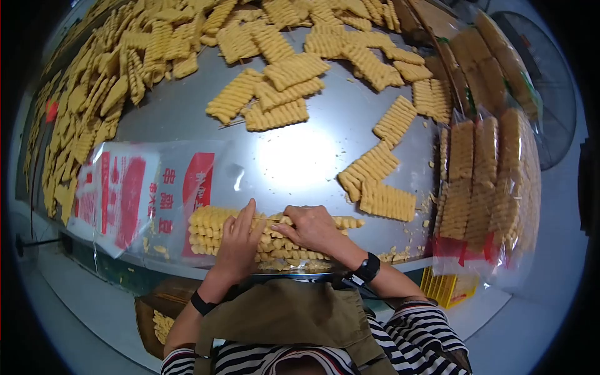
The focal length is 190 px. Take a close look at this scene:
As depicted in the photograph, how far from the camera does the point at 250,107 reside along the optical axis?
0.41 metres

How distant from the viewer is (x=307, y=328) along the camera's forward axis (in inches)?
6.65

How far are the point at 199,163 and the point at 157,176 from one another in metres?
0.13

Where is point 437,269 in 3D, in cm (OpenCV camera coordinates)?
(38.2, 22.9, 40.2)

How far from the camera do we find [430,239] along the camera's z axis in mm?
478

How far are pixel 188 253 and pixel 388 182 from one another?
73.5 cm

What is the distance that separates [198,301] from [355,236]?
1.196 feet

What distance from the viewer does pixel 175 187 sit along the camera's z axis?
396mm

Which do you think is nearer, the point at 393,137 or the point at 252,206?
the point at 252,206

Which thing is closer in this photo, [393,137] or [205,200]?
[205,200]

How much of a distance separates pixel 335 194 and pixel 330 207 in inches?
1.33

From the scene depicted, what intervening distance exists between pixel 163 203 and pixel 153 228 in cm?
7.6

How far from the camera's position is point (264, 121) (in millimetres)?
410

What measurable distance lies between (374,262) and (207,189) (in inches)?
14.88

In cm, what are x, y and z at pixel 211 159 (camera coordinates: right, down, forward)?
(-20.6, -6.5, 40.5)

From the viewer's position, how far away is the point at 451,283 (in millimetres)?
958

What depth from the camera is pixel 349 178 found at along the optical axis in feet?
1.41

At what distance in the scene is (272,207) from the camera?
0.42 meters

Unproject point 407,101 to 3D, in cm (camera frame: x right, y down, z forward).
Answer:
(32.0, -25.7, 47.0)

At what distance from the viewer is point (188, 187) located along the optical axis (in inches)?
15.82
